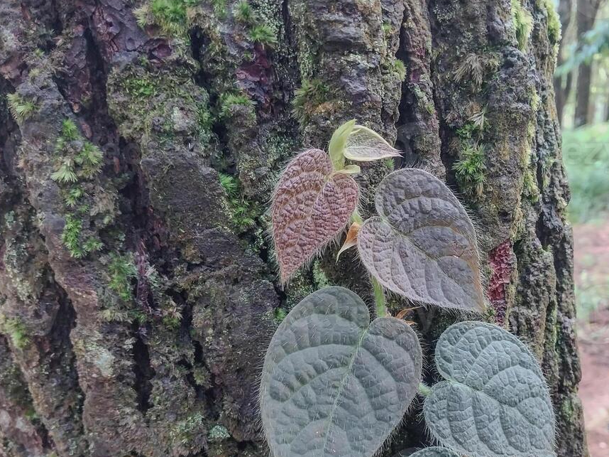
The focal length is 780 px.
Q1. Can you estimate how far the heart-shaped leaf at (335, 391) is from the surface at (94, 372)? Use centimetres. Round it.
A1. 13

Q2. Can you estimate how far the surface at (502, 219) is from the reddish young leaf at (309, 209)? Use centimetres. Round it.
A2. 12

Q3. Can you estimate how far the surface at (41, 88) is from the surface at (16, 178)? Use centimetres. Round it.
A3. 5

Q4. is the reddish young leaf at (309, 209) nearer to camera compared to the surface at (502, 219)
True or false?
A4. true

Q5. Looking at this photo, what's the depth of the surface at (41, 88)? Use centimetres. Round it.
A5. 35

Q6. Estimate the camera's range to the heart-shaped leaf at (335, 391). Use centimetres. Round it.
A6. 34

